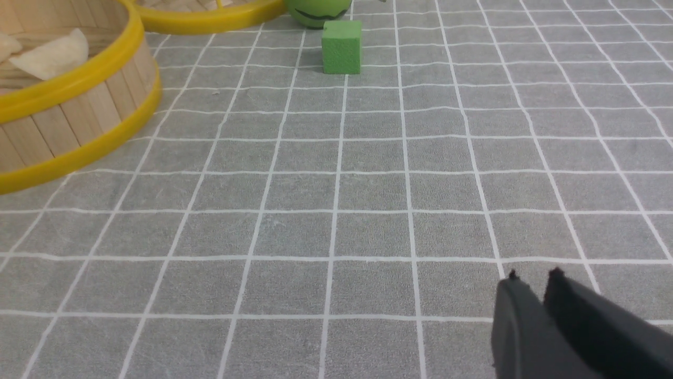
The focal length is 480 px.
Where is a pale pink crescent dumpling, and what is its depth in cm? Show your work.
Location: (54, 58)
Endpoints: (25, 71), (88, 43)
Apparent size = √((88 - 25)² + (71 - 43)²) = 69 px
Real size ≈ 5.3 cm
Depth = focal length × real size / apparent size = 480 × 5.3 / 69 = 36.9 cm
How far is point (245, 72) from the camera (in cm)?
44.7
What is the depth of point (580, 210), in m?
0.301
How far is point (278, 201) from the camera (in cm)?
31.7
